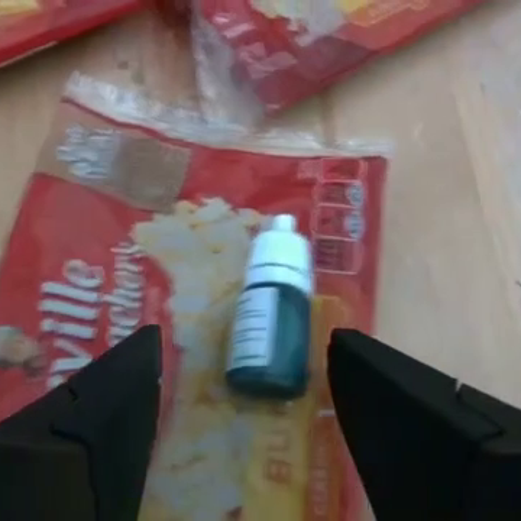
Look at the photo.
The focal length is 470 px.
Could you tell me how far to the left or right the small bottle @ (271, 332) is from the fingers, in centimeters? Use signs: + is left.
-0.5
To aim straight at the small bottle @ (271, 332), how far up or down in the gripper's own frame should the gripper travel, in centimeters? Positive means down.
-0.6
